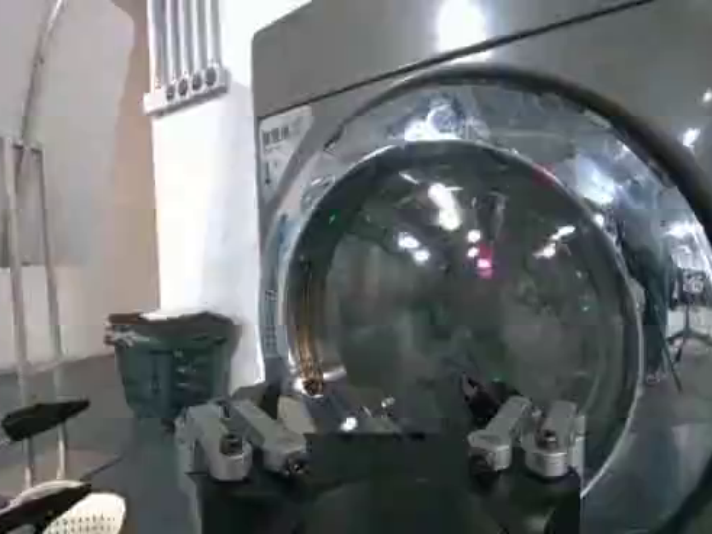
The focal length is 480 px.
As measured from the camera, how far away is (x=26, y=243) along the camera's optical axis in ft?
4.641

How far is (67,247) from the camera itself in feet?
5.118

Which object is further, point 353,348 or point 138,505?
point 138,505

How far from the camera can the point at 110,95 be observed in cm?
159.4

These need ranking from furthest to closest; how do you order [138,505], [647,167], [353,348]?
[138,505], [353,348], [647,167]

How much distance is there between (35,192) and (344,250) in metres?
1.226

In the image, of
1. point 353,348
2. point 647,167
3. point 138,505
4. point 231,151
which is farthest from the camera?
point 231,151

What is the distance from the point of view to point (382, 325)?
64.2 cm

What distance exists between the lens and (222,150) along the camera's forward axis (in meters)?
1.916

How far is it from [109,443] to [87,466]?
0.180 metres

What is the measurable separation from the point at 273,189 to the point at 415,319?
0.967 ft

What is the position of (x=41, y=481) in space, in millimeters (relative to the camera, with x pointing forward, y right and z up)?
(1391, -934, -634)

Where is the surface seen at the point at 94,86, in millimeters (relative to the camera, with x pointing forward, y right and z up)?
(1529, -835, 576)

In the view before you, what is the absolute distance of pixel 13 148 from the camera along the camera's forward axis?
4.378 ft

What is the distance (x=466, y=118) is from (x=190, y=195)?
176.3cm

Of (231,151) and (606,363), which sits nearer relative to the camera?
(606,363)

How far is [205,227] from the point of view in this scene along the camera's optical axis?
79.74 inches

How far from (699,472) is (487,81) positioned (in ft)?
1.349

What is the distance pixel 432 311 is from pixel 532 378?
13.9 centimetres

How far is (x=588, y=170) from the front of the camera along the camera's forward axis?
438mm

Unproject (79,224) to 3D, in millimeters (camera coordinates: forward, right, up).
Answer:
(1583, -922, 142)

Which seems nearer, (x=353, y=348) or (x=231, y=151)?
(x=353, y=348)

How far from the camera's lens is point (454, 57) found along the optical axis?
527mm
